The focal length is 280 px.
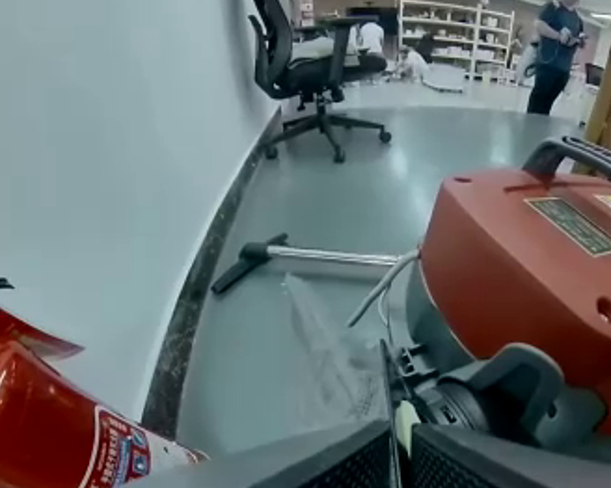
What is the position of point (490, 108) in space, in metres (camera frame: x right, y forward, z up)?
(1.655, 2.200, 1.382)

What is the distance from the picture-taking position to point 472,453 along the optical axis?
0.056 metres

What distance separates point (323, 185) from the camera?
1.198m

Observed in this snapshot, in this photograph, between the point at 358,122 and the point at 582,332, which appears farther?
the point at 358,122

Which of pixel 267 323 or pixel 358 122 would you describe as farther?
pixel 358 122

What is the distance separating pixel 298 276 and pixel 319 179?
2.038ft

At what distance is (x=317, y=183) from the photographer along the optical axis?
122.0 centimetres

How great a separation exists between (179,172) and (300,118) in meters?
1.121

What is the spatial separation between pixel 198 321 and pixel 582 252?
2.442ft

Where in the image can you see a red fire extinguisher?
[27,433]

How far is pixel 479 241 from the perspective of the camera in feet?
0.399

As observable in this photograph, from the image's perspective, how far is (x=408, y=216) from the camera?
0.923m

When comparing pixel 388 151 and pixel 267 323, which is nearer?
pixel 267 323

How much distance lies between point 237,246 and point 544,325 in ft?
3.002

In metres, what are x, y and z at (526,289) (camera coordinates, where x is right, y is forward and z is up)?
(0.093, 0.093, -0.017)

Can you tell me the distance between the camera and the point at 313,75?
120.9cm

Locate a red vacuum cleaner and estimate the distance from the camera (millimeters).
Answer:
(548, 278), 87 millimeters

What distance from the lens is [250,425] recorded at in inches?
18.69

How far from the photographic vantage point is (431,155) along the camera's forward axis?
52.48 inches
